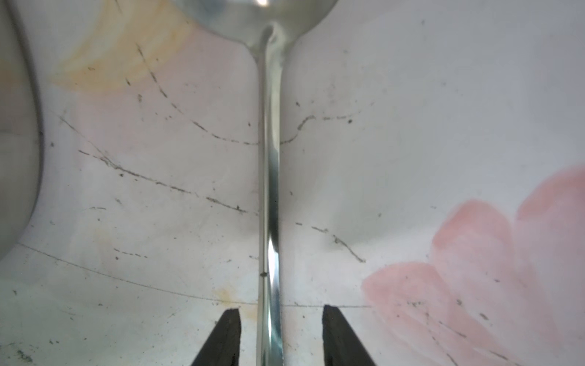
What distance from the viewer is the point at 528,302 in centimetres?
11.4

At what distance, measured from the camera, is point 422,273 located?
117 millimetres

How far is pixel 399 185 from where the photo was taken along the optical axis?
106 millimetres

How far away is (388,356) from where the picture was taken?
0.13 meters

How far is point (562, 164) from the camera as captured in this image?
0.317ft

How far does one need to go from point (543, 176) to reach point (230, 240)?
13.3 cm

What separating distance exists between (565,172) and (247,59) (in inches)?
4.98

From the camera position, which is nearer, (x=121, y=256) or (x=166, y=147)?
(x=166, y=147)

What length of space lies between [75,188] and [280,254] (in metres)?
0.12

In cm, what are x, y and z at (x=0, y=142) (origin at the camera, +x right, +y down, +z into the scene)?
(-13.4, -1.7, 10.5)

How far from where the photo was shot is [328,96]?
99mm

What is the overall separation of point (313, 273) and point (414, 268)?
0.05 m

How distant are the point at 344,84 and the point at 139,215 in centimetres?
12.0

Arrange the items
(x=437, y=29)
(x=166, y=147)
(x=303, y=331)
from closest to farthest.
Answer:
(x=437, y=29), (x=166, y=147), (x=303, y=331)

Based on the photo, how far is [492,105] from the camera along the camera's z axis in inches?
3.69

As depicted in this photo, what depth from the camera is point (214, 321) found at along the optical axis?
14.4cm

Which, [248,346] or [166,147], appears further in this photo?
[248,346]

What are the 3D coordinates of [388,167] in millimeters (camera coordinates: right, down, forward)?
(39, -6, 105)

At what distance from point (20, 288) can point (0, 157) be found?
0.11 m

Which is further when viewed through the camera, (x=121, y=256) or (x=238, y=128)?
(x=121, y=256)

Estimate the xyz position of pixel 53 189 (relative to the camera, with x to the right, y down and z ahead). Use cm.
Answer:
(-13.5, 0.3, 13.2)

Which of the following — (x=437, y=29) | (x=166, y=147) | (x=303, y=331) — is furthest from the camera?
(x=303, y=331)

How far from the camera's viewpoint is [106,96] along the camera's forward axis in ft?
0.37
